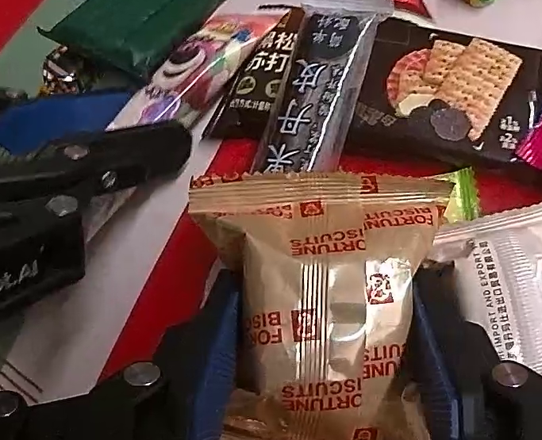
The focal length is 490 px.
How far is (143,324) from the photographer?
0.151m

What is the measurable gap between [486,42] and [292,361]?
0.426 feet

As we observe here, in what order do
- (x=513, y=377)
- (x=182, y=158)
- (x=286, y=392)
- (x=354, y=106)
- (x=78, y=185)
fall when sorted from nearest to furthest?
(x=513, y=377) < (x=286, y=392) < (x=78, y=185) < (x=354, y=106) < (x=182, y=158)

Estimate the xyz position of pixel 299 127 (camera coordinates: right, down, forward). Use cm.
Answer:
(0.8, -2.6, 13.8)

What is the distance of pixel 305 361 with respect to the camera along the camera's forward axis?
0.315 feet

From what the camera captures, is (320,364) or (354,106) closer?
(320,364)

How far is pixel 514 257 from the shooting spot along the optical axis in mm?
111

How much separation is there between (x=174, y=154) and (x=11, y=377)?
100 mm

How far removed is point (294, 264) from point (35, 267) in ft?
0.177

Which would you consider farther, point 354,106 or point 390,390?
point 354,106

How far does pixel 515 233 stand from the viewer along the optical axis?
4.57 inches

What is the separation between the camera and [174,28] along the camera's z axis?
0.184 meters

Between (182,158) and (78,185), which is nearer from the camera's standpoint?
(78,185)

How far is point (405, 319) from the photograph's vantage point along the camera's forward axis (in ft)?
0.324

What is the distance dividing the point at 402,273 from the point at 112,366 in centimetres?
9.8

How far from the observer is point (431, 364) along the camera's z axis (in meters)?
0.086

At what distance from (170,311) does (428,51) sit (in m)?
0.122

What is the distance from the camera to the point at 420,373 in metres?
0.094

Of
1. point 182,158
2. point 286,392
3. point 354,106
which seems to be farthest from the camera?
point 182,158

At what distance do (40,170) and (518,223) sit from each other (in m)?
0.123

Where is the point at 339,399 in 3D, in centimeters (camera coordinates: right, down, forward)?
(1.3, 3.7, 9.6)

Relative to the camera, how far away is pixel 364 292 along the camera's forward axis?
9.9cm

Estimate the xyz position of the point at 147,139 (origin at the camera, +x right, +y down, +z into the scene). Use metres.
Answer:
(-0.038, -0.024, 0.145)
